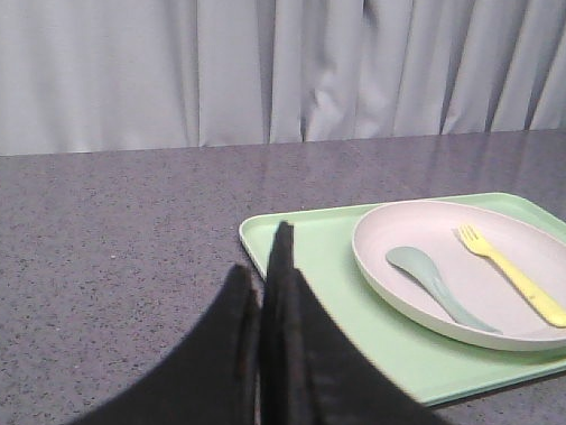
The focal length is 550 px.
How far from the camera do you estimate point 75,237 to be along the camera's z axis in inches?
21.27

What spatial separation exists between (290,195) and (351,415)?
600 mm

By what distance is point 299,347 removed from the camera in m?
0.087

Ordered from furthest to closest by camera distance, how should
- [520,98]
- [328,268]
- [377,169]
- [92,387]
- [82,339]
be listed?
[520,98] > [377,169] > [328,268] > [82,339] > [92,387]

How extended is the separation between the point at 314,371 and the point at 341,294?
422mm

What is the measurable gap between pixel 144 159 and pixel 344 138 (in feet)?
1.044

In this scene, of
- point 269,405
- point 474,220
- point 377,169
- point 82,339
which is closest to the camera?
point 269,405

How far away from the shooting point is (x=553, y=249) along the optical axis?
0.563 metres

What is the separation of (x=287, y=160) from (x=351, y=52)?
7.40 inches

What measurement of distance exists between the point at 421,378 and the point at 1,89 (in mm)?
569

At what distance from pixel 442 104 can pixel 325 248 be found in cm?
46.7

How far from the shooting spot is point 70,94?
0.683m

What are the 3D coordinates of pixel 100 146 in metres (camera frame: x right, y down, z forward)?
(-0.245, -0.089, 0.729)

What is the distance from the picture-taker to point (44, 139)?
2.298 feet

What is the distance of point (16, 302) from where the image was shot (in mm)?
447

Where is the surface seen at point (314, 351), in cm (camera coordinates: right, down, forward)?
(0.5, 2.1, 8.6)

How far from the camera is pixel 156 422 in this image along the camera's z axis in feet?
0.208

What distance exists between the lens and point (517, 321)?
485mm

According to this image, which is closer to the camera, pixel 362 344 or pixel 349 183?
pixel 362 344

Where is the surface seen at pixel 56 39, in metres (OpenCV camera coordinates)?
(-0.271, -0.206, 0.645)

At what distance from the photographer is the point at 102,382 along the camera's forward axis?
0.384 m

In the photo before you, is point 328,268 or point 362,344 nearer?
point 362,344

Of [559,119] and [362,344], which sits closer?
[362,344]
